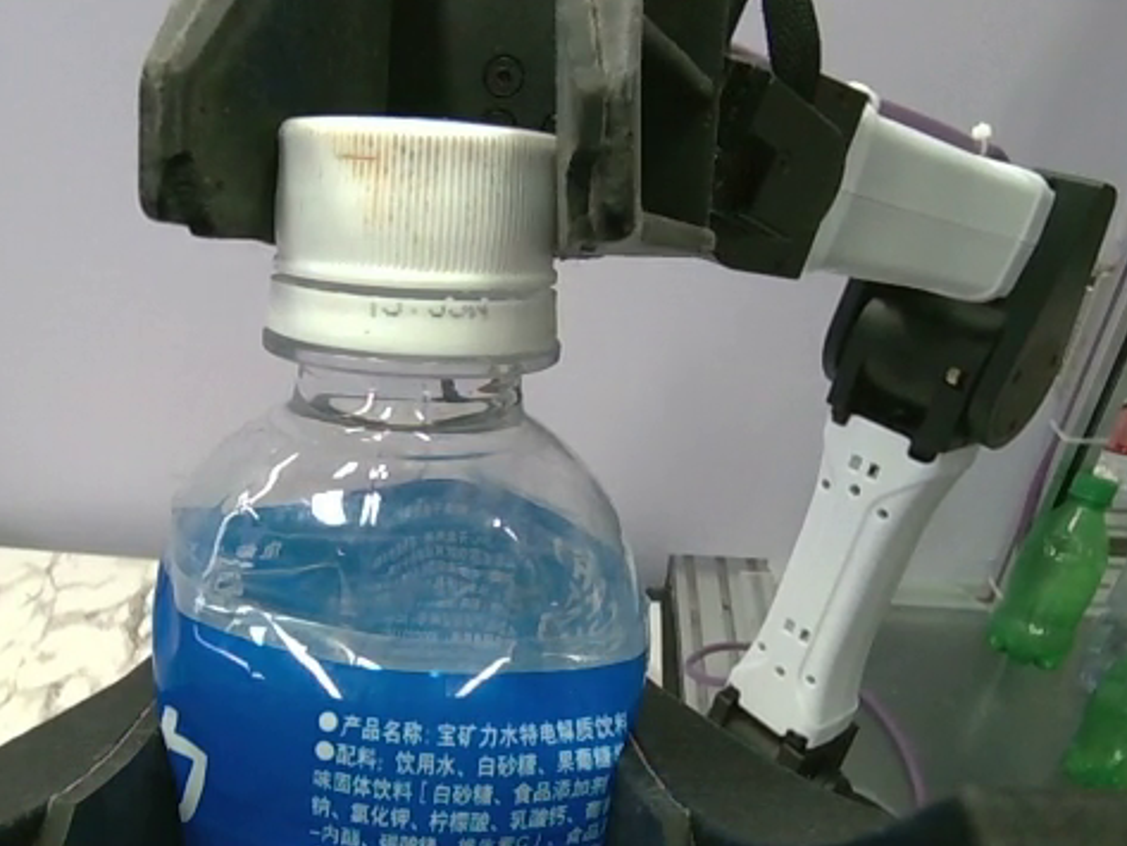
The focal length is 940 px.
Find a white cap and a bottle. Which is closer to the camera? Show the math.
White cap: pixel (415, 225), depth ~ 8.8 cm
Bottle: pixel (1066, 551), depth ~ 74.1 cm
Comparison: 8.8 < 74.1
Answer: white cap
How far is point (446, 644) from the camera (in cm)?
8.9
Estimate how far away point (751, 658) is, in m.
0.560
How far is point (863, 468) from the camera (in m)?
0.477
